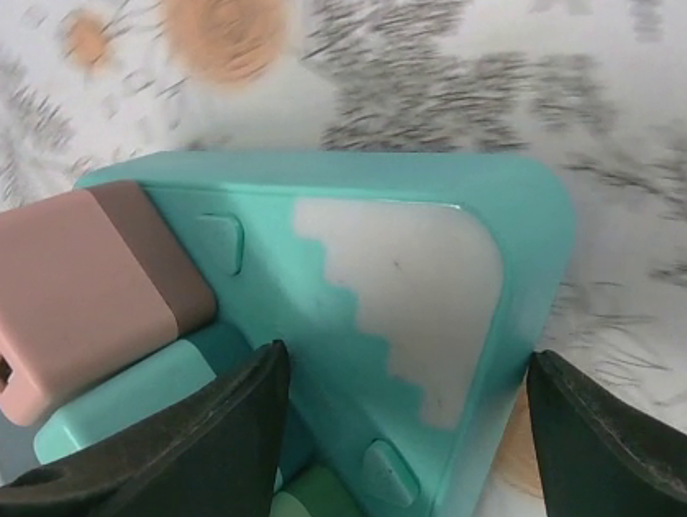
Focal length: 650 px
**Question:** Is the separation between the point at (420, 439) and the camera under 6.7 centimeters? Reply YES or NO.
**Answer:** NO

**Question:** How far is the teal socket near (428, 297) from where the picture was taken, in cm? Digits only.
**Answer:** 12.1

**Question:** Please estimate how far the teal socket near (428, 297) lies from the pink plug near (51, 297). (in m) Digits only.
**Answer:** 0.077

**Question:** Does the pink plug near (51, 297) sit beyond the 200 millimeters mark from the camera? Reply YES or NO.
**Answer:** NO

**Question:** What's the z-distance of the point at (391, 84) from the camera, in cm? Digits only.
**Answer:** 16.7

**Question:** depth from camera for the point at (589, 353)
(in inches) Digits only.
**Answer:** 6.2

